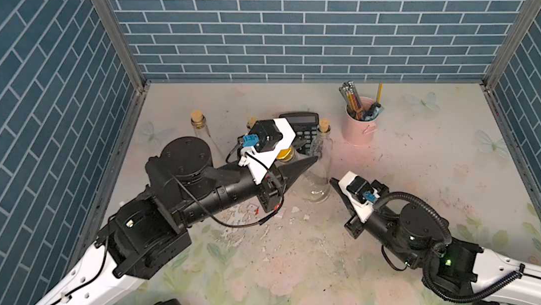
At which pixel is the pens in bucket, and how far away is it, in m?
(348, 90), 0.972 m
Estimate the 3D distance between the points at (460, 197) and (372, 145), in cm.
27.0
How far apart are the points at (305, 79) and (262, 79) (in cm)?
14.5
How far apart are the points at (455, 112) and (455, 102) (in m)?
0.049
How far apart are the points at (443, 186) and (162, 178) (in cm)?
80.5
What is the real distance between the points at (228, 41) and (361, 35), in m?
0.413
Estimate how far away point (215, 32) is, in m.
1.119
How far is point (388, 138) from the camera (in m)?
1.099
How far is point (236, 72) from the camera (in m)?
1.255
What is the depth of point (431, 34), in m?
1.134
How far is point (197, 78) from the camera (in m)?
1.271
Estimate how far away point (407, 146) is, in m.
1.083
